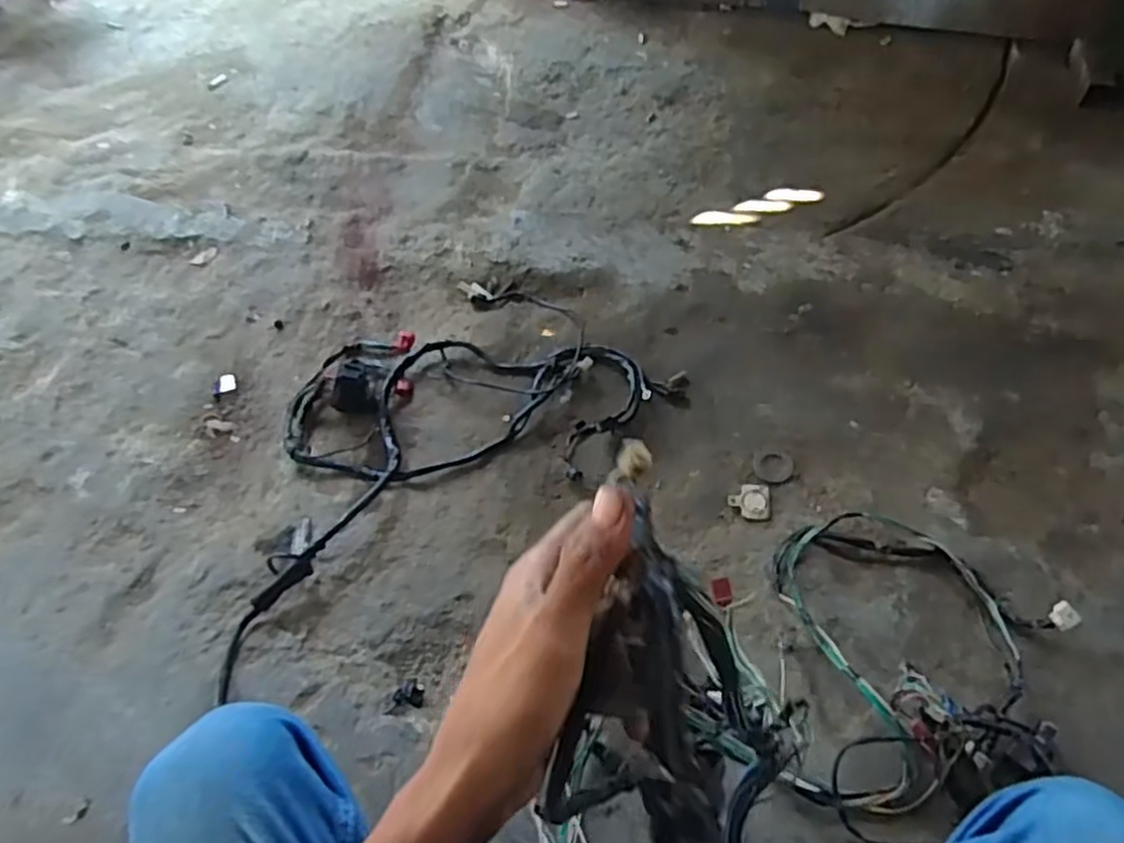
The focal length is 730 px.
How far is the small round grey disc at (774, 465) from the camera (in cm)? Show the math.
Endpoints: (752, 467), (795, 467)
Physical size ~ 5.8 cm
Apparent size = 795 - 752 = 43 px
Depth = focal length * physical size / apparent size = 730 * 5.8 / 43 = 98.5 cm
